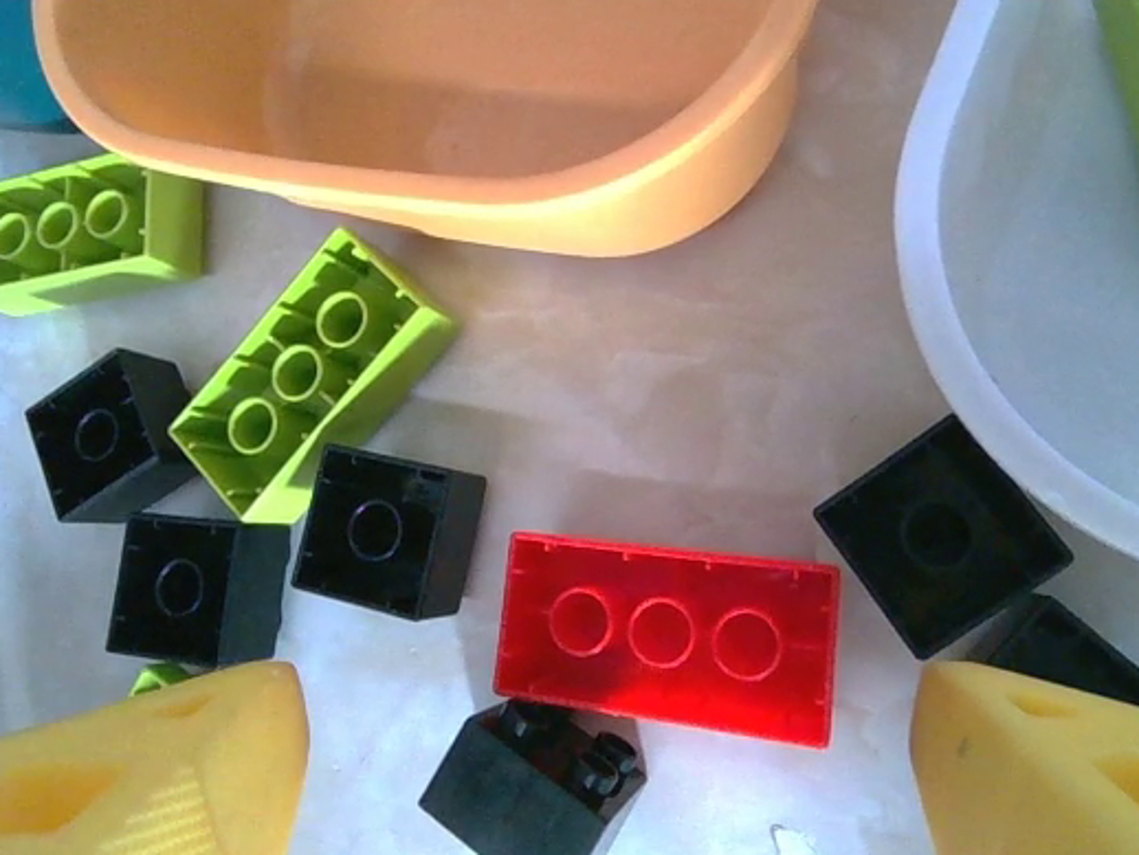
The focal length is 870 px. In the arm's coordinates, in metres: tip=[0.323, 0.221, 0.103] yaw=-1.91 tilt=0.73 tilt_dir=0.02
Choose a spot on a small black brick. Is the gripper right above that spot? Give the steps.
Small black brick: at (539, 790)
Spot straight below the gripper: (722, 654)
Gap right in the picture ~ -0.032 m
Gap up in the picture ~ -0.023 m
Picture right, in the arm's axes = (cos(yaw), sin(yaw)) = (cos(-1.91), sin(-1.91)) = (-0.333, -0.943)
Picture up, in the arm's axes = (-sin(yaw), cos(yaw)) = (0.943, -0.333)
Move = gap right * picture right + gap up * picture up = -0.032 * (-0.333, -0.943) + (-0.023) * (0.943, -0.333) = (-0.011, 0.038) m
Target = tip + move = (0.323, 0.221) + (-0.011, 0.038) = (0.312, 0.259) m
Length of the move = sqrt((-0.011)**2 + 0.038**2) = 0.040 m
Lined up (within 0.02 m)? 0.040 >= 0.02, so no
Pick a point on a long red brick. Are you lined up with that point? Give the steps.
Long red brick: at (667, 636)
Spot straight below the gripper: (722, 654)
Gap right in the picture ~ -0.010 m
Gap up in the picture ~ 0.003 m
Picture right, in the arm's axes = (cos(yaw), sin(yaw)) = (cos(-1.91), sin(-1.91)) = (-0.333, -0.943)
Picture up, in the arm's axes = (-sin(yaw), cos(yaw)) = (0.943, -0.333)
Move = gap right * picture right + gap up * picture up = -0.010 * (-0.333, -0.943) + 0.003 * (0.943, -0.333) = (0.006, 0.008) m
Target = tip + move = (0.323, 0.221) + (0.006, 0.008) = (0.329, 0.229) m
Length of the move = sqrt(0.006**2 + 0.008**2) = 0.010 m
Lined up (within 0.02 m)? 0.010 < 0.02, so yes
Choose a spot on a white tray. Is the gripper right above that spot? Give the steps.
White tray: at (1045, 284)
Spot straight below the gripper: (722, 654)
Gap right in the picture ~ 0.064 m
Gap up in the picture ~ 0.070 m
Picture right, in the arm's axes = (cos(yaw), sin(yaw)) = (cos(-1.91), sin(-1.91)) = (-0.333, -0.943)
Picture up, in the arm's axes = (-sin(yaw), cos(yaw)) = (0.943, -0.333)
Move = gap right * picture right + gap up * picture up = 0.064 * (-0.333, -0.943) + 0.070 * (0.943, -0.333) = (0.045, -0.084) m
Target = tip + move = (0.323, 0.221) + (0.045, -0.084) = (0.368, 0.137) m
Length of the move = sqrt(0.045**2 + (-0.084)**2) = 0.095 m
Lined up (within 0.02 m)? 0.095 >= 0.02, so no
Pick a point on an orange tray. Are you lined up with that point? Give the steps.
Orange tray: at (451, 42)
Spot straight below the gripper: (722, 654)
Gap right in the picture ~ -0.067 m
Gap up in the picture ~ 0.148 m
Picture right, in the arm's axes = (cos(yaw), sin(yaw)) = (cos(-1.91), sin(-1.91)) = (-0.333, -0.943)
Picture up, in the arm's axes = (-sin(yaw), cos(yaw)) = (0.943, -0.333)
Move = gap right * picture right + gap up * picture up = -0.067 * (-0.333, -0.943) + 0.148 * (0.943, -0.333) = (0.162, 0.014) m
Target = tip + move = (0.323, 0.221) + (0.162, 0.014) = (0.485, 0.235) m
Length of the move = sqrt(0.162**2 + 0.014**2) = 0.163 m
Lined up (within 0.02 m)? 0.163 >= 0.02, so no
